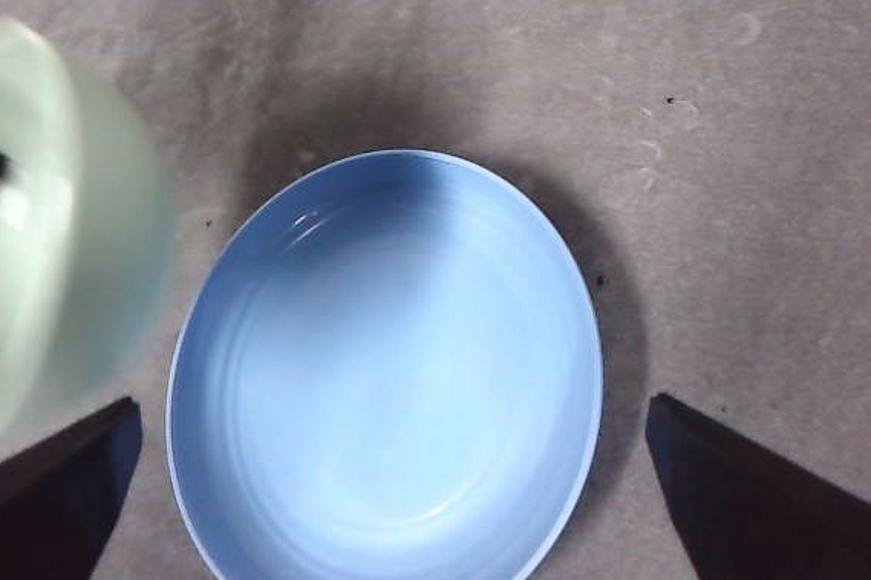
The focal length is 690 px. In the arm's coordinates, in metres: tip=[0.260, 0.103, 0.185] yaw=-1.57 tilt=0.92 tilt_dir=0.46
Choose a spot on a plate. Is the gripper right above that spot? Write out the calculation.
Plate: at (381, 499)
Spot straight below the gripper: (617, 495)
Gap right in the picture ≈ -0.094 m
Gap up in the picture ≈ 0.001 m
Picture right, in the arm's axes = (cos(yaw), sin(yaw)) = (cos(-1.57), sin(-1.57)) = (0.001, -1.000)
Picture up, in the arm's axes = (-sin(yaw), cos(yaw)) = (1.000, 0.001)
Move = gap right * picture right + gap up * picture up = -0.094 * (0.001, -1.000) + 0.001 * (1.000, 0.001) = (0.001, 0.094) m
Goal = tip + move = (0.260, 0.103) + (0.001, 0.094) = (0.261, 0.197) m
Length of the move = sqrt(0.001^2 + 0.094^2) = 0.094 m
Lined up (within 0.02 m)? 0.094 >= 0.02, so no
